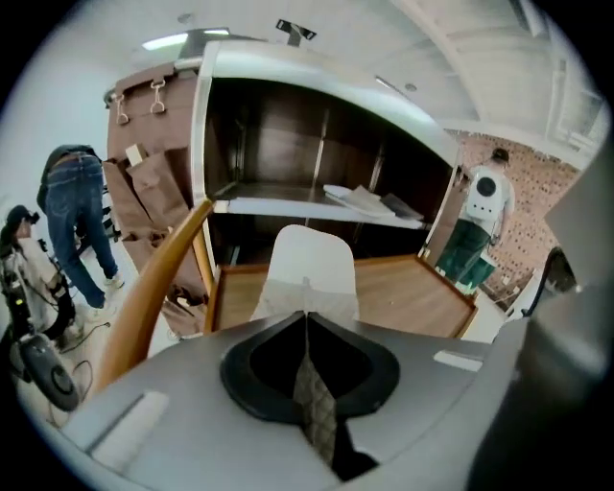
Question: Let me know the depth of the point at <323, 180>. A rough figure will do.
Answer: About 70 cm

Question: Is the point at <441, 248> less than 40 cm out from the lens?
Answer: No

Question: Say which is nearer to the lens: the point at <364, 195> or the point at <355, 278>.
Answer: The point at <355, 278>

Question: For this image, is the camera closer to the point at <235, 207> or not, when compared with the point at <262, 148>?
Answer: Yes

